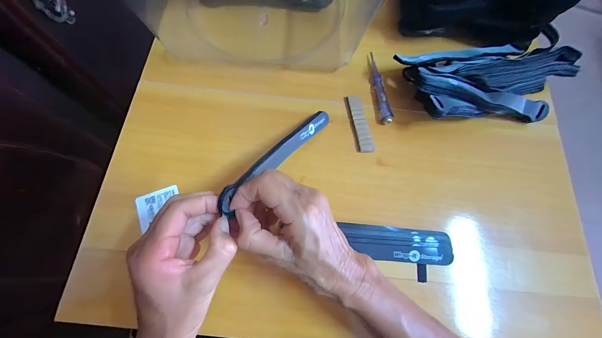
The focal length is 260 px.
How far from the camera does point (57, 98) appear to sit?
0.384 m

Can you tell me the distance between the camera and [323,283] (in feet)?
0.686

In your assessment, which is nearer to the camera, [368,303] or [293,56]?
[368,303]

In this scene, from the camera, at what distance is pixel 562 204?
0.333 metres

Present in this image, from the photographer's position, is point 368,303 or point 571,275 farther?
point 571,275

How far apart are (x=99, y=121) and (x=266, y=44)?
310mm

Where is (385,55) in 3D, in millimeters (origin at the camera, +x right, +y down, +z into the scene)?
(129, -174, 397)

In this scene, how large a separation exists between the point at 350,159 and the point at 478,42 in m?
0.318

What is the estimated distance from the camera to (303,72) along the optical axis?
1.301 feet

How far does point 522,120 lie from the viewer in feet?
1.228

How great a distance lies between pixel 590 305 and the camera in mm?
292

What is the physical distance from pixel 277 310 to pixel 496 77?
16.08 inches

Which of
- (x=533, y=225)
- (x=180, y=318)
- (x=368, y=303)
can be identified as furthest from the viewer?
(x=533, y=225)

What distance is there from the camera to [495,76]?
0.351m

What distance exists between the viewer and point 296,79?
15.50 inches

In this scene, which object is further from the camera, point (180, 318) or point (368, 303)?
point (368, 303)

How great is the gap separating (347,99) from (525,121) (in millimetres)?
257

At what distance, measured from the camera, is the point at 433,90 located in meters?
0.322

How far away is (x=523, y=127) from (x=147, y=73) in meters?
0.545

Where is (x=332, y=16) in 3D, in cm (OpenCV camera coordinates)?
(5.1, -24.7, 41.9)

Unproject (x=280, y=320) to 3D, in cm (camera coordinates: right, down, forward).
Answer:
(-2.2, 16.6, 28.4)

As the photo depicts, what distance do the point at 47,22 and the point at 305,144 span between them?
0.369 m

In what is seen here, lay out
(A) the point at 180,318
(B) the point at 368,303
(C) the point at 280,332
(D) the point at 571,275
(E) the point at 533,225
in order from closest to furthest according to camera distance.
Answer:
1. (A) the point at 180,318
2. (B) the point at 368,303
3. (C) the point at 280,332
4. (D) the point at 571,275
5. (E) the point at 533,225
